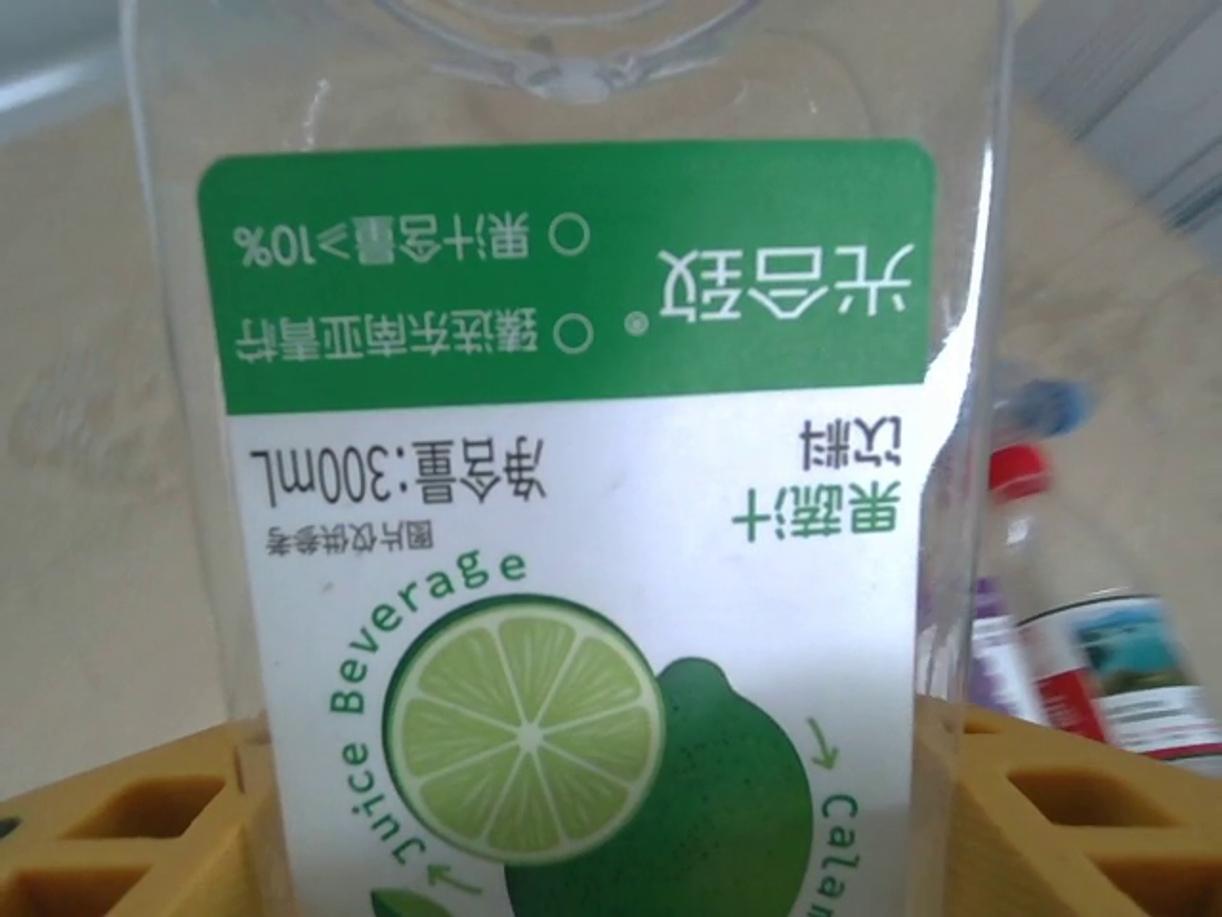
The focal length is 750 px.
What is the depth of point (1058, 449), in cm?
43.0
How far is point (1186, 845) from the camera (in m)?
0.058
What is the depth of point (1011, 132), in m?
0.547
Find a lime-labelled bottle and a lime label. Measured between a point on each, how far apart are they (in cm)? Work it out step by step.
Lime-labelled bottle: pixel (524, 705), depth ≈ 5.6 cm
Lime label: pixel (579, 440), depth ≈ 5.3 cm
Difference across the image ≈ 2.0 cm
Depth difference = 5.6 - 5.3 = 0.3 cm
Straight-line distance = √(difference across the image² + depth difference²) = √(2.0² + 0.3²) = 2.0 cm
